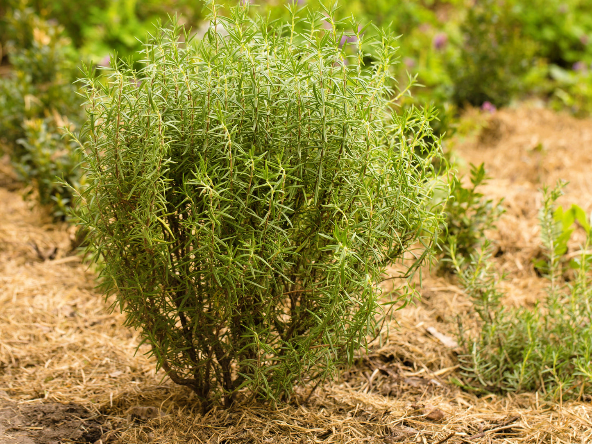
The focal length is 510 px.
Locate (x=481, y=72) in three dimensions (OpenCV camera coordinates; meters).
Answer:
(1.90, -1.53, 5.17)

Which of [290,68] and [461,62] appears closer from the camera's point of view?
[290,68]

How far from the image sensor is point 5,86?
3.98m

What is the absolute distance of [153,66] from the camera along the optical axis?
1470 mm

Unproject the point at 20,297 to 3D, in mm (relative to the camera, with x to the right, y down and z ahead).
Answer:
(-1403, 387, 2572)

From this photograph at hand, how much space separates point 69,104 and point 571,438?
3925 mm

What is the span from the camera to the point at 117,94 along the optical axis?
1.43 m

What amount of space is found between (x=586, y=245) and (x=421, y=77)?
13.4 feet

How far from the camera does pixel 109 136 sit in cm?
143

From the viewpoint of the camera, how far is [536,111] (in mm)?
5242

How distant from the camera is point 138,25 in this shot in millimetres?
6211

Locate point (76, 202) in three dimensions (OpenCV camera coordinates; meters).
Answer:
(-0.68, -0.06, 1.57)

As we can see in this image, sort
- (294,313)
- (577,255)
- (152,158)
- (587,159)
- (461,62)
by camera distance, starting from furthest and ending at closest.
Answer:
(461,62), (587,159), (577,255), (294,313), (152,158)

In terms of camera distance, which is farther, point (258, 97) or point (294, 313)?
point (294, 313)

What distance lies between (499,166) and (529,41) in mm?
2661

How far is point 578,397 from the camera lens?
1898mm

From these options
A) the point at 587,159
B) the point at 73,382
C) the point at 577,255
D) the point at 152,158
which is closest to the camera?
the point at 152,158

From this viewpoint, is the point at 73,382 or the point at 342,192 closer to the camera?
the point at 342,192

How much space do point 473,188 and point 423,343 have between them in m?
0.86

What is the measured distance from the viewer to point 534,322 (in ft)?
6.87

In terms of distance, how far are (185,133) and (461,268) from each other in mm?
1845

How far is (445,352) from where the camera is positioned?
2.27 metres

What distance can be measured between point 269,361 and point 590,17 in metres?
7.61
